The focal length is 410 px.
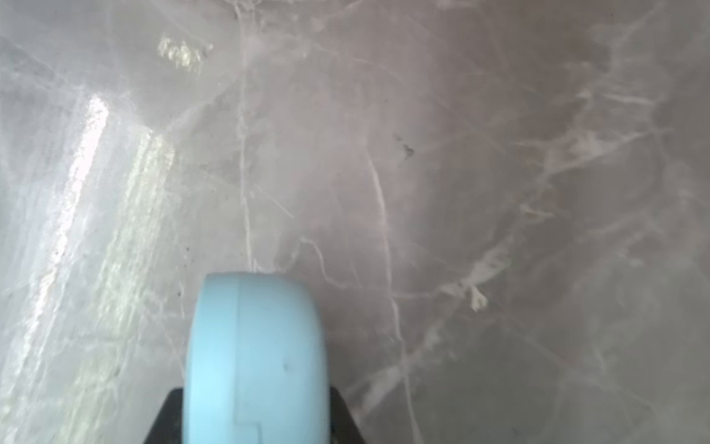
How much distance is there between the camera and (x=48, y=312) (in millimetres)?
118

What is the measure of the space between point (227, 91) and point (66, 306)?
87 mm

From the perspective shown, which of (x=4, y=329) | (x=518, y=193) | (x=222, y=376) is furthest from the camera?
(x=518, y=193)

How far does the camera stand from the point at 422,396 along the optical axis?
15.3 cm

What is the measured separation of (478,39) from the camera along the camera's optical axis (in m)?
0.168

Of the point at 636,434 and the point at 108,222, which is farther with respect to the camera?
the point at 636,434

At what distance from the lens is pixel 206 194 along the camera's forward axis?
135 mm

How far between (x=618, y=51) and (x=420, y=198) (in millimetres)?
100

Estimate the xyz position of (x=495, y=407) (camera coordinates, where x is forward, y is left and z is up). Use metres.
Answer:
(0.161, -0.044, -0.056)

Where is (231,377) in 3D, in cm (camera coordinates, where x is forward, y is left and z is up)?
(7.3, 2.2, -2.6)

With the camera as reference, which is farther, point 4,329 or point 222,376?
point 4,329

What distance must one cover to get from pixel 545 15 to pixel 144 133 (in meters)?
0.161

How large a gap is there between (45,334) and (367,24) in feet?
0.497

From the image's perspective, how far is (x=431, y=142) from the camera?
0.160 meters

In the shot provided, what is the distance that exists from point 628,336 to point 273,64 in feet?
0.506

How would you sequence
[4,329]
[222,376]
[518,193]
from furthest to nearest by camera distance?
[518,193] → [4,329] → [222,376]

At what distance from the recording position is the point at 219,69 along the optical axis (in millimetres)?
138

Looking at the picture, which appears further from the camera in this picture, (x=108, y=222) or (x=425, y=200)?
(x=425, y=200)

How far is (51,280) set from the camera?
11.9 cm

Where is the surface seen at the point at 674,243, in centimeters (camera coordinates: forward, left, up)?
(18.5, -11.2, -0.5)

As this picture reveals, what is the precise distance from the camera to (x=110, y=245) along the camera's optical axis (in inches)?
4.90

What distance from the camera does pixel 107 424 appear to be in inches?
4.82

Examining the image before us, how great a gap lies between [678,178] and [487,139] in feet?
0.245
